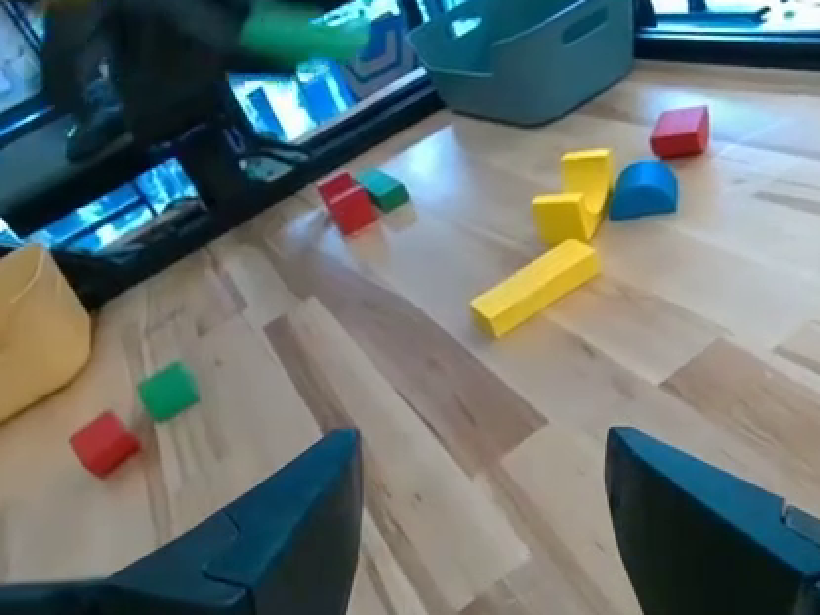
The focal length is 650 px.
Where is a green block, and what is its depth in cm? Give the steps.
Position in the image: (166, 390)
Endpoints: (146, 406), (192, 378)
Apparent span = sqrt((192 - 146)^2 + (406 - 378)^2) = 54 px
True span ≈ 3.2 cm
Depth = focal length * true span / apparent span = 650 * 3.2 / 54 = 38.5 cm
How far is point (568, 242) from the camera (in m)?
0.363
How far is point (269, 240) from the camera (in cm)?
57.2
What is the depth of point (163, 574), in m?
0.061
